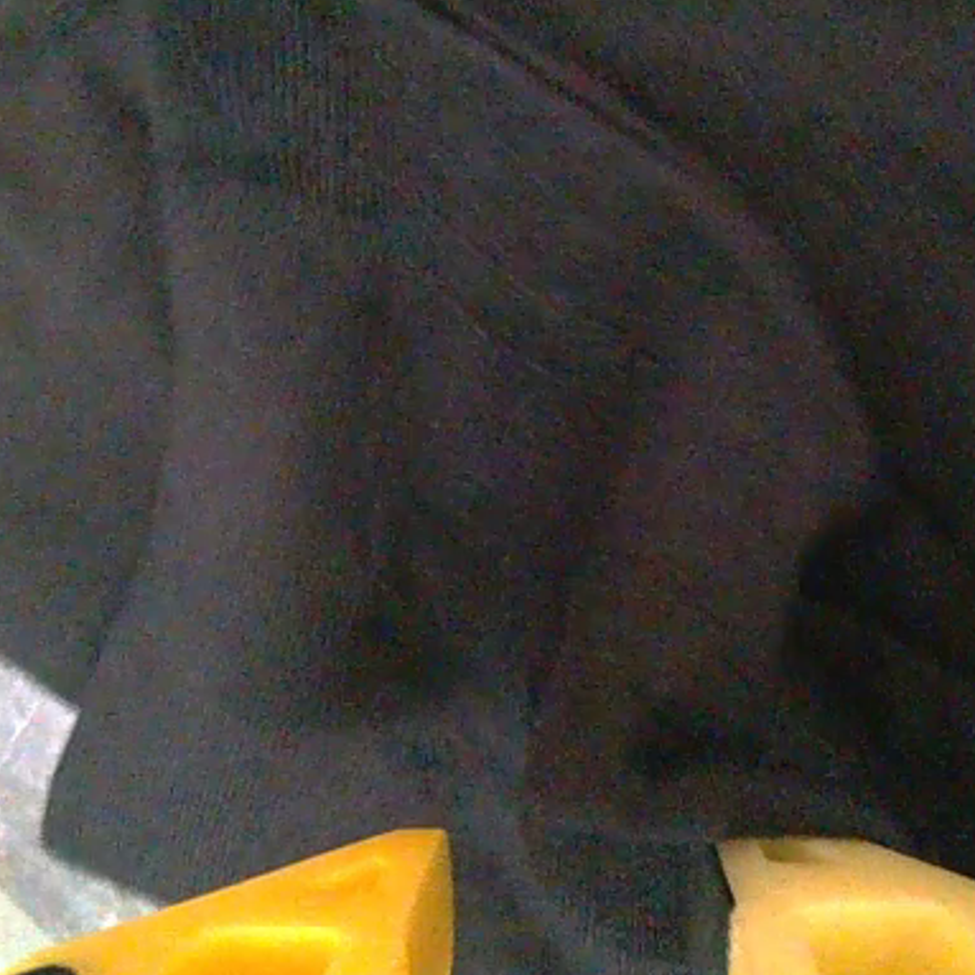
**Question:** To get the black cloth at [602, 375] straight ahead of the gripper, up or down in its camera view?
**Answer:** up

**Question:** Could you work out how far sideways the hand needs to shift to line up with the black cloth? (in inches)
**Answer:** right 0.1

**Question:** How far must the jaws travel forward to reach the level of the black cloth? (in inches) Just the number.
**Answer:** 0.6

